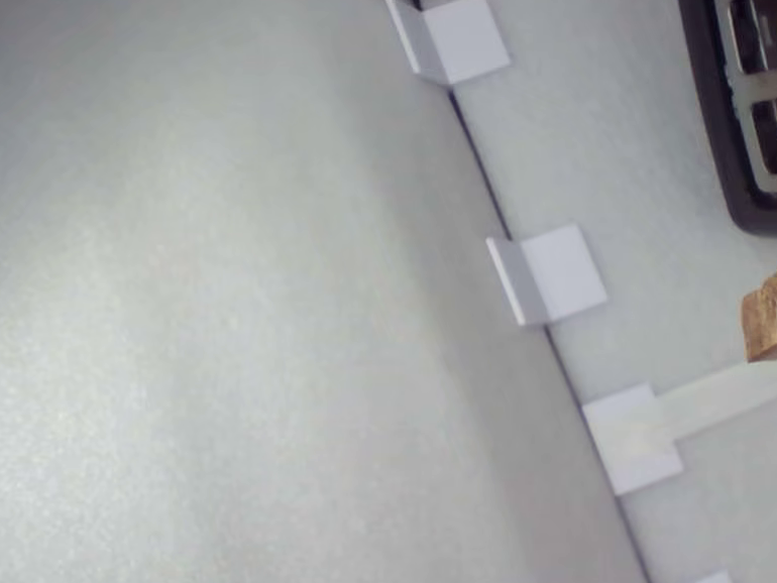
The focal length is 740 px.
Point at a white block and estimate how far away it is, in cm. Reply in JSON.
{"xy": [548, 271], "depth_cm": 63.8}
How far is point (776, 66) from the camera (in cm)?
54.4
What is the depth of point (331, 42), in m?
0.584
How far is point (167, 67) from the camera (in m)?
0.486
